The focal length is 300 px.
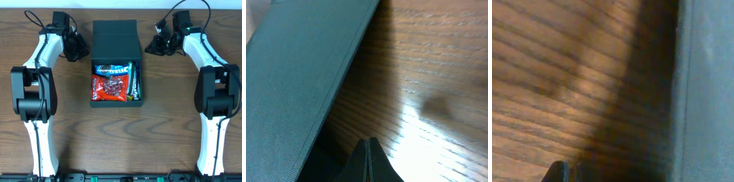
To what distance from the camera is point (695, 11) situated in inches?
4.20

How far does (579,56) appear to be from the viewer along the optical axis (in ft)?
0.372

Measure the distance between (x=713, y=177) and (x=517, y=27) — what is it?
8.1cm

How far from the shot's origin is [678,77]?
0.098 m

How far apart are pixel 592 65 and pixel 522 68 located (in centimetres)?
2.9

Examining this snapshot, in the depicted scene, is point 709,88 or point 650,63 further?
point 650,63

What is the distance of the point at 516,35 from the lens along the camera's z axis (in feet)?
0.311

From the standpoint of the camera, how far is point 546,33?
0.331 feet

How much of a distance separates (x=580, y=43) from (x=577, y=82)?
0.052 feet

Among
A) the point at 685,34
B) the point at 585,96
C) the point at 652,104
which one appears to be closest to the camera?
the point at 685,34

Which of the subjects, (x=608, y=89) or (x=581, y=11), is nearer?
(x=581, y=11)

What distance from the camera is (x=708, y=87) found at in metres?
0.109

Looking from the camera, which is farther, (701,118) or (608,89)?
(608,89)

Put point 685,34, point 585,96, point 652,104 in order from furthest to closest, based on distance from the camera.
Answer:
1. point 652,104
2. point 585,96
3. point 685,34

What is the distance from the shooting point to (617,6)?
0.378 feet

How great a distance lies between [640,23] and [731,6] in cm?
3.6

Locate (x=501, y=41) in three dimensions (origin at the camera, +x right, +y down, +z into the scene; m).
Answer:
(-0.036, -0.016, 0.092)

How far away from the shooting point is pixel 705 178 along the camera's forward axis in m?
0.103

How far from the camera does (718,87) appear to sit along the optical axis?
114mm

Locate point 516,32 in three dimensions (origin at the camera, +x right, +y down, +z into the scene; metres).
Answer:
(-0.031, -0.019, 0.094)

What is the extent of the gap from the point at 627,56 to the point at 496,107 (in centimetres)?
5.8

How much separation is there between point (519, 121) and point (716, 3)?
8.6cm

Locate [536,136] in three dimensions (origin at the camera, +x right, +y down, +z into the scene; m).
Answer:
(-0.030, 0.018, 0.117)
